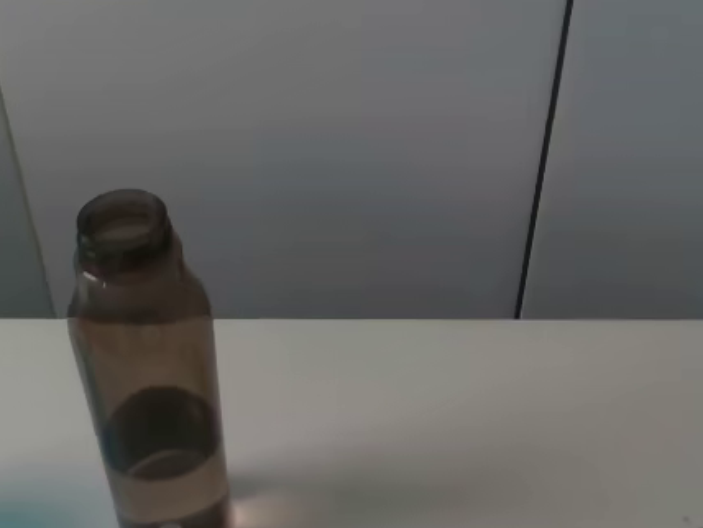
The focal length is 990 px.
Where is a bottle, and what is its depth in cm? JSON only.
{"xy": [140, 311], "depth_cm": 41.6}
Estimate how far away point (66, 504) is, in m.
0.57
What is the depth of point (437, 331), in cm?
65.7
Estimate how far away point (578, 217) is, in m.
0.78
